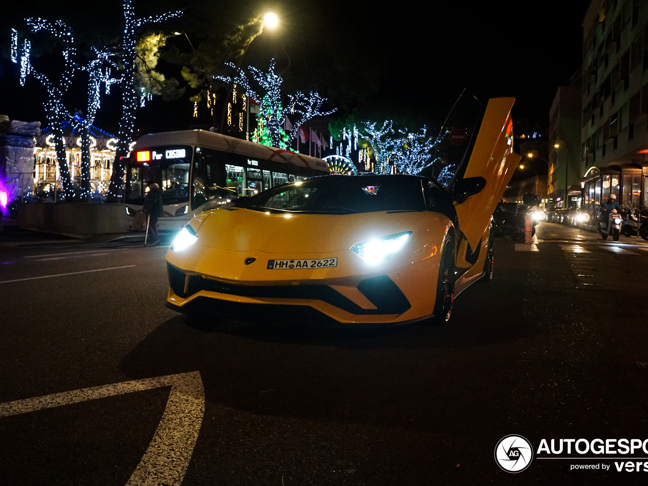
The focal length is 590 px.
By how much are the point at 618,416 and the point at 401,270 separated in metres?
1.55

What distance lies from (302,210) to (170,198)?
42.8ft

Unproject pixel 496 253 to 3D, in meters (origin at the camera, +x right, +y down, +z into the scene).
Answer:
(3.75, 0.23, 12.91)

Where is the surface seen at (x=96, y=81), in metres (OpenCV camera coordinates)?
(-7.72, -5.46, 19.76)

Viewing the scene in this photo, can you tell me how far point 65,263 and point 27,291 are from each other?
318cm

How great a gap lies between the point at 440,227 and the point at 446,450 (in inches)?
96.7

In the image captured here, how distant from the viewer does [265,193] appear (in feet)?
18.3

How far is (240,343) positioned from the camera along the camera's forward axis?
416 centimetres

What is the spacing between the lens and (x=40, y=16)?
1764cm

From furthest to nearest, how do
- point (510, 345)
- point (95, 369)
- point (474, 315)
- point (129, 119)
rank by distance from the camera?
point (129, 119), point (474, 315), point (510, 345), point (95, 369)

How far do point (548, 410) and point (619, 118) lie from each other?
38.1 metres

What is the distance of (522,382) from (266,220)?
2.18 metres

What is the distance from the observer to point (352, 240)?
4.05 metres

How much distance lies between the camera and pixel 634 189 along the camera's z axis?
1443 inches

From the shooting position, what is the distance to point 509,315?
217 inches

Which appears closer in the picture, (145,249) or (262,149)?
(145,249)

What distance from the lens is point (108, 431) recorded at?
2.60m

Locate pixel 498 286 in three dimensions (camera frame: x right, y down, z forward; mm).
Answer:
(2215, 549, 7520)

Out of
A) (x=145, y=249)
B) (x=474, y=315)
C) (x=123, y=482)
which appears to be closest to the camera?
(x=123, y=482)

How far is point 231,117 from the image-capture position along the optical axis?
42.2 metres

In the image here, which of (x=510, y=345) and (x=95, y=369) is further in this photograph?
(x=510, y=345)

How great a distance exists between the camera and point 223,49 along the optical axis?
941 inches
